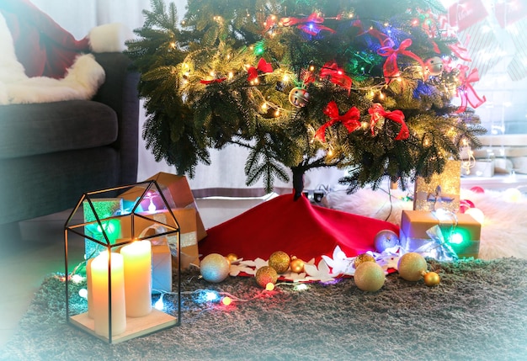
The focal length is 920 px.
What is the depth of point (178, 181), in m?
2.245
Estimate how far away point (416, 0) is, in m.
2.089
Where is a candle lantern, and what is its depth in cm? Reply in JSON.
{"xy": [119, 262], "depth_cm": 168.8}
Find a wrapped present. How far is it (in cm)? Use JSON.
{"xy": [449, 233], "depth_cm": 218.8}
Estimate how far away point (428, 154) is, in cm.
208.2
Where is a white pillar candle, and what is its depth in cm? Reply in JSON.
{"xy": [104, 294], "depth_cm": 167.4}
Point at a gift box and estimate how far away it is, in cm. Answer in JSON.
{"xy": [173, 198], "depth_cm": 222.1}
